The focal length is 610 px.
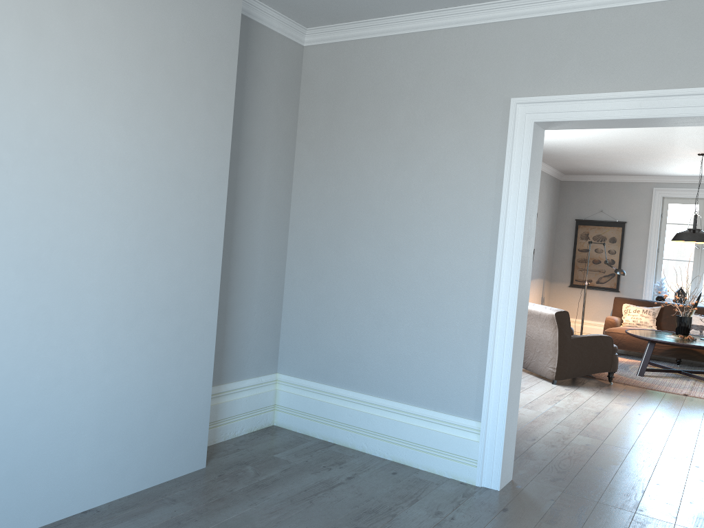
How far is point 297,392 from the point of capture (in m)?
4.18

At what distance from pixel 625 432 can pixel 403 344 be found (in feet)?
7.56

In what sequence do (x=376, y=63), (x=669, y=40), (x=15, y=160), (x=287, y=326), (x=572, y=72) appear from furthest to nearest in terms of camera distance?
(x=287, y=326), (x=376, y=63), (x=572, y=72), (x=669, y=40), (x=15, y=160)

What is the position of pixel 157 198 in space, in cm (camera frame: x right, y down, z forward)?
(-94, -30, 297)

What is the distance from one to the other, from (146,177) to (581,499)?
9.47 feet

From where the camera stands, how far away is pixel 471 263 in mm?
3553

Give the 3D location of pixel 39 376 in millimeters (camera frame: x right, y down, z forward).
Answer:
(-1301, 484, 2538)

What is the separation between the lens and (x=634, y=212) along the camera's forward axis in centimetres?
971

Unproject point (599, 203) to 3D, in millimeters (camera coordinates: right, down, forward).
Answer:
(4063, -932, 9994)

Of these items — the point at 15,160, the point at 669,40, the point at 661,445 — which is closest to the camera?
the point at 15,160

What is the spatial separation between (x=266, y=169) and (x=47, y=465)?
2.18 metres

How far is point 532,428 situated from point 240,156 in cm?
301

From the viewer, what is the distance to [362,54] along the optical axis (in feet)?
13.1

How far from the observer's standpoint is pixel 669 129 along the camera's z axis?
20.4 ft

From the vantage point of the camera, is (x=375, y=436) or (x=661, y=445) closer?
(x=375, y=436)

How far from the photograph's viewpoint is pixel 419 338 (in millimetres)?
3724

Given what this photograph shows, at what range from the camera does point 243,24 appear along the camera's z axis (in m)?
3.74

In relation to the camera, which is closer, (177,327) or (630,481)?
(177,327)

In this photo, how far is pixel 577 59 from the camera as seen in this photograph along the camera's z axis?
3256mm

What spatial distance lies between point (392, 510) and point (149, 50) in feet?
8.27

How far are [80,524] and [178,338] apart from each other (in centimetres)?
94

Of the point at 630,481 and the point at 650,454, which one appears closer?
the point at 630,481

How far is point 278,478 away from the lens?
131 inches
